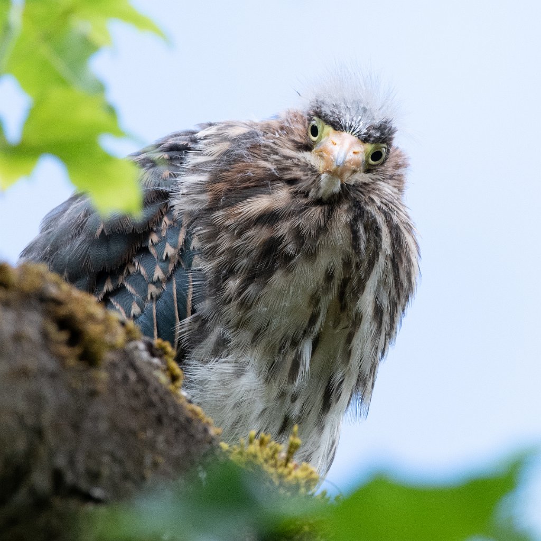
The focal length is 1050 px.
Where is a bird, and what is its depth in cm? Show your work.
Position in the image: (261, 260)
Opposite edges: (154, 338), (403, 156)
Apparent size = √((403 − 154)² + (338 − 156)²) = 308 px
Real size ≈ 13.0 cm
Distance from the camera = focal length × real size / apparent size = 1050 × 13.0 / 308 = 44.3 cm
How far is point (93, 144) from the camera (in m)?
0.230
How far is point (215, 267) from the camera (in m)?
0.430
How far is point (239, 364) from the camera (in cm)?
42.0
